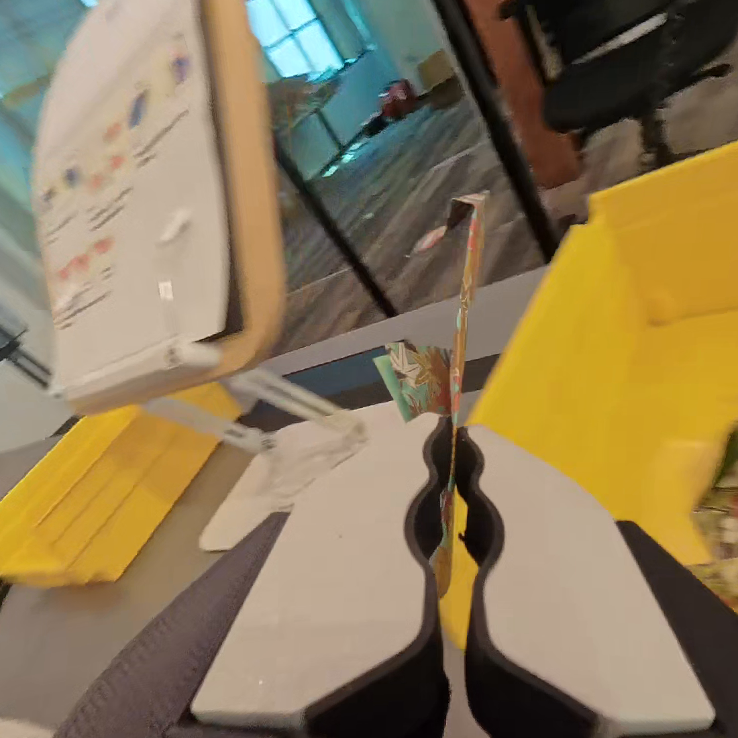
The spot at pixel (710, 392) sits 11.8 inches from the camera.
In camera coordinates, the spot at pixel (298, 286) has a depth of 175.5 inches.
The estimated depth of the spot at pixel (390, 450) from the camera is 4.4 inches.
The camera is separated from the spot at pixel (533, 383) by 10.9 inches.
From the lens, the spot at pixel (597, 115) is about 58.3 inches away.
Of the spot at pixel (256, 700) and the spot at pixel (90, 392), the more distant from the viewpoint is the spot at pixel (90, 392).
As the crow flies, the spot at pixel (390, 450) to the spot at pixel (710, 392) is 10.9 inches.
